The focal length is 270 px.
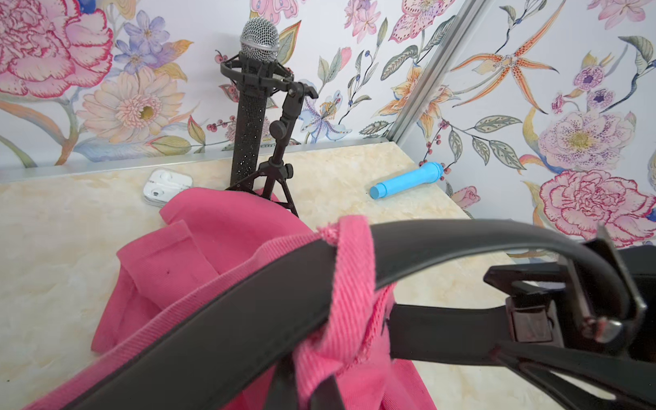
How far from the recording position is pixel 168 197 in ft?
1.186

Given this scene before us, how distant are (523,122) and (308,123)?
1.508ft

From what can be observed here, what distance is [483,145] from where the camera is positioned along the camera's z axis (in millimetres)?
685

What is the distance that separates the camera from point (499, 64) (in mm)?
633

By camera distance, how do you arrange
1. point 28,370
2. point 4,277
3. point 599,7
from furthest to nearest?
point 599,7 → point 4,277 → point 28,370

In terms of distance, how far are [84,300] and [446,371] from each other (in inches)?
17.39

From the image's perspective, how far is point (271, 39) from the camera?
0.324 m

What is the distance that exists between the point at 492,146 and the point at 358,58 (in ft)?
1.217

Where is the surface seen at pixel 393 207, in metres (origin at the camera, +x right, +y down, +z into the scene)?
(0.134, 0.004, 0.586)

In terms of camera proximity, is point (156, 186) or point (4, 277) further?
point (156, 186)

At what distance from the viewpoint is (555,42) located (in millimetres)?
560

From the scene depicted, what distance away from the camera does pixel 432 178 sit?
2.226ft

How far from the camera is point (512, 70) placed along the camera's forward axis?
618mm

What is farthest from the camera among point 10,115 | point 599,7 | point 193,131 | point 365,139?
point 365,139

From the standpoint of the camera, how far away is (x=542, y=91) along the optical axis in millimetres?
588

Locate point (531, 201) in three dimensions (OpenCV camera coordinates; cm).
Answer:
(43.5, -0.7, 63.3)

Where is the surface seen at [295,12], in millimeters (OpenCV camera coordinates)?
(-52, -281, 417)

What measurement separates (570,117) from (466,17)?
295mm

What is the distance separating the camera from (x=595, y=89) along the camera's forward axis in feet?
1.748

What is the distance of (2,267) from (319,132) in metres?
0.552

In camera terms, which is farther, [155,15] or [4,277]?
[155,15]

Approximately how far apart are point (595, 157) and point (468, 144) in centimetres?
22.3

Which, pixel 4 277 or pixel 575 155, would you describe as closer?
pixel 4 277
